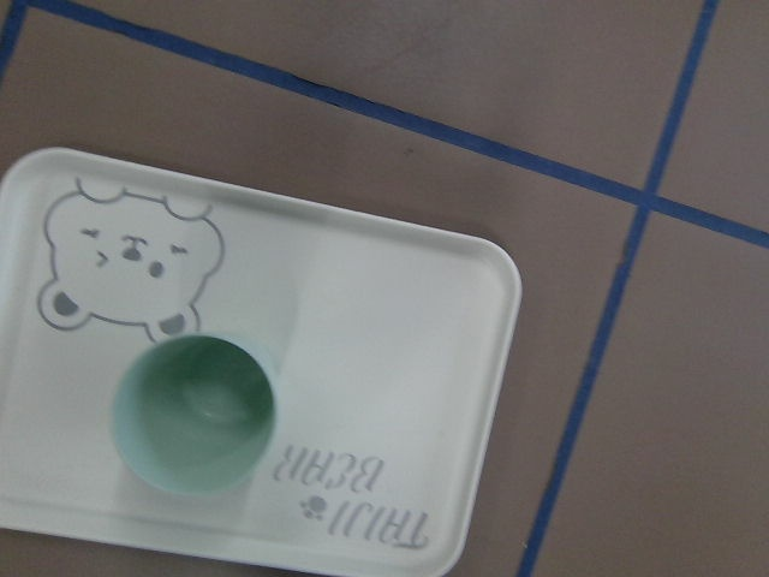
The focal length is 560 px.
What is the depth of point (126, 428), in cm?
27.1
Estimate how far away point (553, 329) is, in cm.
36.2
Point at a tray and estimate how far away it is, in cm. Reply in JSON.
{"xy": [382, 317], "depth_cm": 34.8}
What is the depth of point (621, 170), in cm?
36.2
